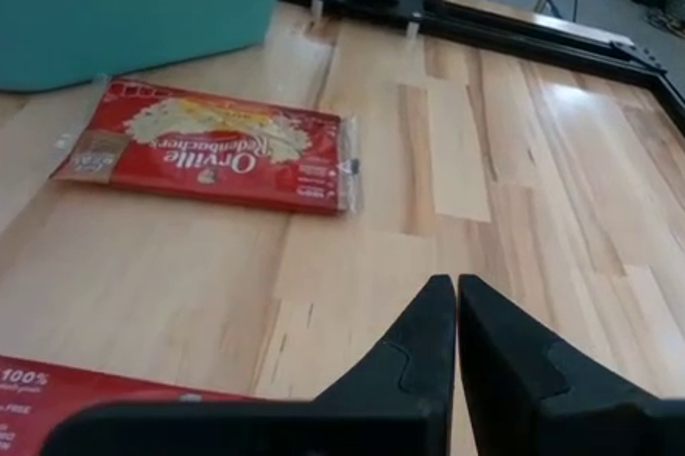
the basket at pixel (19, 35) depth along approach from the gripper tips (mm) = 220
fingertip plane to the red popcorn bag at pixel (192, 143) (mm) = 216
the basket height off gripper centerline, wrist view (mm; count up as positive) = 47
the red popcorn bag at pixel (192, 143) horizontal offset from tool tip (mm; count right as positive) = -151
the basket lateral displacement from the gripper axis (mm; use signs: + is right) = -248
